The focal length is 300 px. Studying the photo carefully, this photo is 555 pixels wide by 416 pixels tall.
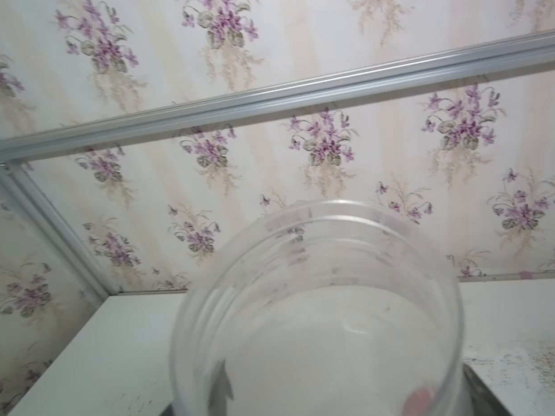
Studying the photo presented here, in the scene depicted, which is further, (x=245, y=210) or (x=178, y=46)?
(x=245, y=210)

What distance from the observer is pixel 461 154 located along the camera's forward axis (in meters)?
0.47

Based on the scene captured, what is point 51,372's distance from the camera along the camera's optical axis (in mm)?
717

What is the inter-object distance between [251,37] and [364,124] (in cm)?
22.3

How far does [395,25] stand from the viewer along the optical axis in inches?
16.47

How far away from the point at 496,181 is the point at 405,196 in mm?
161

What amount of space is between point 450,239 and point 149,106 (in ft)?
2.00

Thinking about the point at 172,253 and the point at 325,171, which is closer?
the point at 325,171

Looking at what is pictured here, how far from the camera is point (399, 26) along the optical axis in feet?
1.37

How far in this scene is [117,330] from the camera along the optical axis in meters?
0.76

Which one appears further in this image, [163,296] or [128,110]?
[163,296]

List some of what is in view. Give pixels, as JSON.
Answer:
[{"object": "empty jar", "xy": [325, 266]}]

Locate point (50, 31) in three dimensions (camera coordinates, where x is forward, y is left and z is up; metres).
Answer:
(0.574, 0.355, 0.268)

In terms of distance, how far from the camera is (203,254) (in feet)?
2.49

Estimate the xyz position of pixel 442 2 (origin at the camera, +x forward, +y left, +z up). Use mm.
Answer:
(385, -231, 270)

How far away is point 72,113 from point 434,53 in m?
0.64

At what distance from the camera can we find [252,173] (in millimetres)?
616

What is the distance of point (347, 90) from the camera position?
0.45 meters
